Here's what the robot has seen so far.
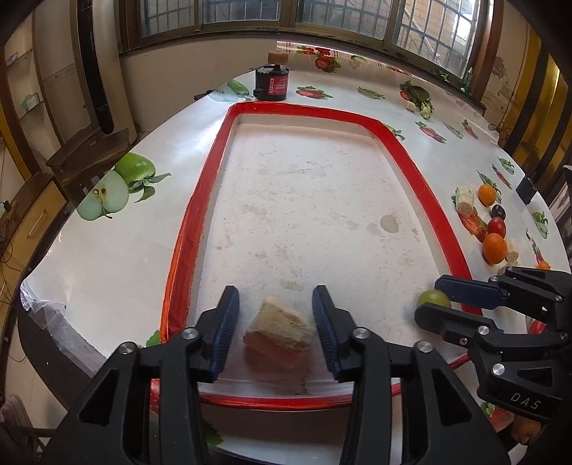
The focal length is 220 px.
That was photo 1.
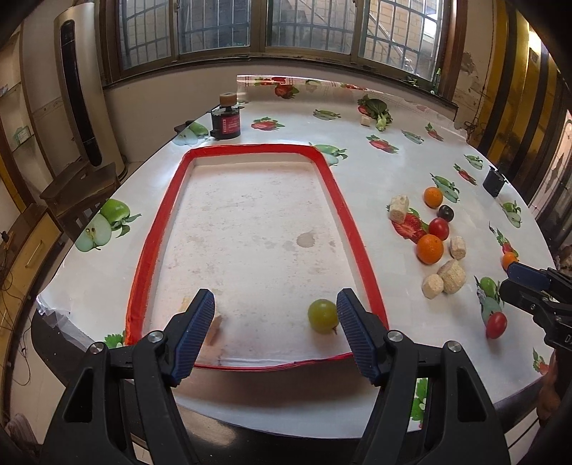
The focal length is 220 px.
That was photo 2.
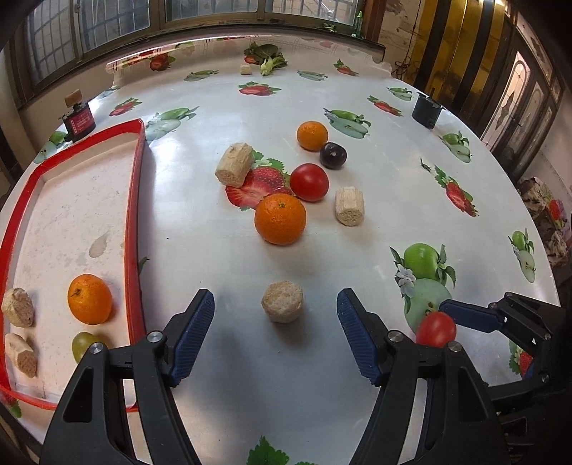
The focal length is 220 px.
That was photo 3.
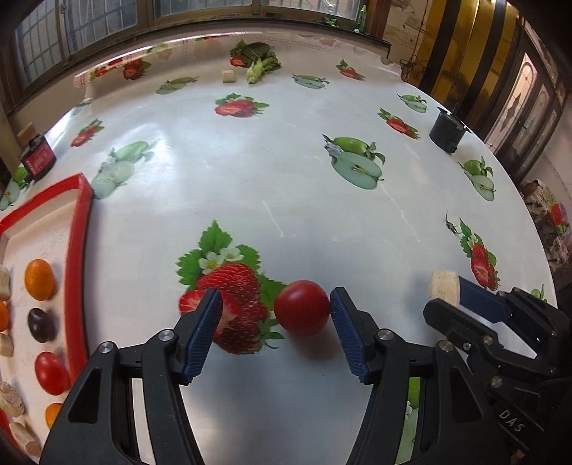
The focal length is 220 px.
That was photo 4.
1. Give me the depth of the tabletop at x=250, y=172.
Measured from the camera, the tabletop at x=250, y=172 is 19.5 centimetres away.
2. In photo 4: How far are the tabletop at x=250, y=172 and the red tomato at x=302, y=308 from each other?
The direct distance between the tabletop at x=250, y=172 and the red tomato at x=302, y=308 works out to 13.4 centimetres.
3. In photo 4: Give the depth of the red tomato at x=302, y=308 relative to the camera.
The z-distance from the camera to the red tomato at x=302, y=308 is 10.9 centimetres.
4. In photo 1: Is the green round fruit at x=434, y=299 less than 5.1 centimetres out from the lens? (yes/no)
no
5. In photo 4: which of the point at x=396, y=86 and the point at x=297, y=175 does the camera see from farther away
Of the point at x=396, y=86 and the point at x=297, y=175, the one sitting further away is the point at x=396, y=86.
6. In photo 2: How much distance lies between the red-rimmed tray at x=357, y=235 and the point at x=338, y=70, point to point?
distance from the red-rimmed tray at x=357, y=235 to the point at x=338, y=70 is roughly 134.4 centimetres
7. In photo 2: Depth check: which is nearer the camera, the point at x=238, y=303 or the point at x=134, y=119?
Between the point at x=238, y=303 and the point at x=134, y=119, the one closer to the camera is the point at x=238, y=303.
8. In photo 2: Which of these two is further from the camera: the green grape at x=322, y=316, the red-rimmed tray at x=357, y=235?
Comparing how far the green grape at x=322, y=316 and the red-rimmed tray at x=357, y=235 are from the camera, the farther is the red-rimmed tray.
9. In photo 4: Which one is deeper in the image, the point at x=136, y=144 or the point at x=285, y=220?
Checking the point at x=285, y=220 against the point at x=136, y=144, the farther from the camera turns out to be the point at x=136, y=144.
